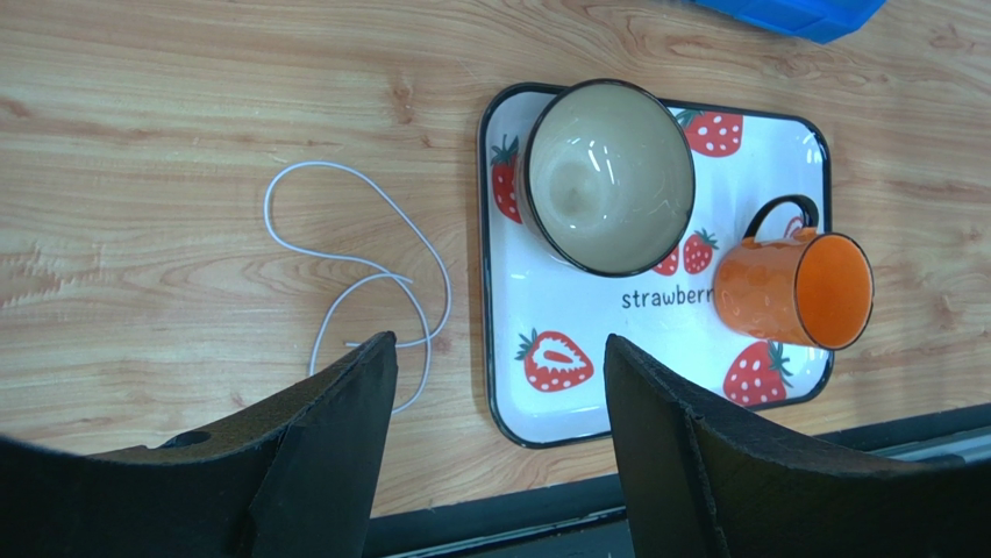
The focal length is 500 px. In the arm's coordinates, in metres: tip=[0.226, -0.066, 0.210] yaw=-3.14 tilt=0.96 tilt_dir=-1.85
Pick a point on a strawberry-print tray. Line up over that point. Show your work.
Strawberry-print tray: pixel (555, 307)
Going straight down, the gripper lands at: (391, 316)
Offset right in the picture ≈ 0.123 m
Offset up in the picture ≈ 0.007 m
Picture right, in the arm's axes = (cos(yaw), sin(yaw)) = (cos(-3.14), sin(-3.14)) = (-1.000, -0.002)
Picture up, in the arm's axes = (-sin(yaw), cos(yaw)) = (0.002, -1.000)
Move = offset right · picture right + offset up · picture up = 0.123 · (-1.000, -0.002) + 0.007 · (0.002, -1.000) = (-0.123, -0.007) m
Goal = tip + move = (0.226, -0.066) + (-0.123, -0.007) = (0.103, -0.073) m
Distance to move = √((-0.123)² + (-0.007)²) = 0.123 m
Lined up before moving (within 0.02 m)? 0.123 ≥ 0.02, so no
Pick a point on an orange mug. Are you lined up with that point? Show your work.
Orange mug: pixel (792, 285)
Going straight down, the gripper lands at: (391, 316)
Offset right in the picture ≈ 0.272 m
Offset up in the picture ≈ 0.025 m
Picture right, in the arm's axes = (cos(yaw), sin(yaw)) = (cos(-3.14), sin(-3.14)) = (-1.000, -0.002)
Picture up, in the arm's axes = (-sin(yaw), cos(yaw)) = (0.002, -1.000)
Move = offset right · picture right + offset up · picture up = 0.272 · (-1.000, -0.002) + 0.025 · (0.002, -1.000) = (-0.272, -0.026) m
Goal = tip + move = (0.226, -0.066) + (-0.272, -0.026) = (-0.046, -0.092) m
Distance to move = √((-0.272)² + (-0.026)²) = 0.273 m
Lined up (within 0.02 m)? 0.273 ≥ 0.02, so no
